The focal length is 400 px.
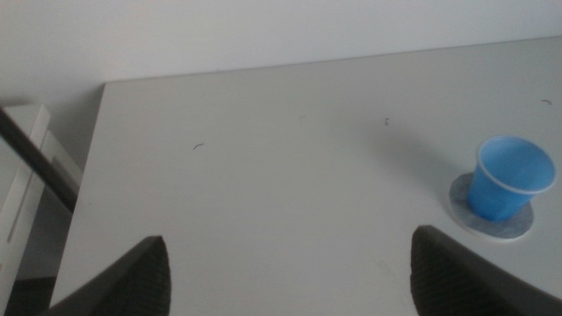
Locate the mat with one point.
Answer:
(465, 215)

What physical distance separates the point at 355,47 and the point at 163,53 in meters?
0.280

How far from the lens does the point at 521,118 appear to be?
523 mm

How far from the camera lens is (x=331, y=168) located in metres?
0.487

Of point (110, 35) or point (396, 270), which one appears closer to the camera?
point (396, 270)

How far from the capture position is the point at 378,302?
1.248ft

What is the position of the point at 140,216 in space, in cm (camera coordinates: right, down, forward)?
(-16.7, 6.5, 45.9)

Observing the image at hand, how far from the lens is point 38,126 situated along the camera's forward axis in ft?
1.852

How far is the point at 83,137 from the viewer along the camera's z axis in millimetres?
689

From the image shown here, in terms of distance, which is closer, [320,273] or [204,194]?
[320,273]

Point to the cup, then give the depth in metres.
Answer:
(509,176), 0.404 metres

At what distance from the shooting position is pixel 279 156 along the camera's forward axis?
50.3cm

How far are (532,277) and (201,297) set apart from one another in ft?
1.062

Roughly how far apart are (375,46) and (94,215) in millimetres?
448

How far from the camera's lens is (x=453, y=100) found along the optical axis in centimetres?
55.1

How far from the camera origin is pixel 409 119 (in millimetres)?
531

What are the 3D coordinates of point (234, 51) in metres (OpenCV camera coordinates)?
(-0.075, -0.159, 0.580)

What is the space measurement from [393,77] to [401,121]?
0.302ft

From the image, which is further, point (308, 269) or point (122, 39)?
point (122, 39)
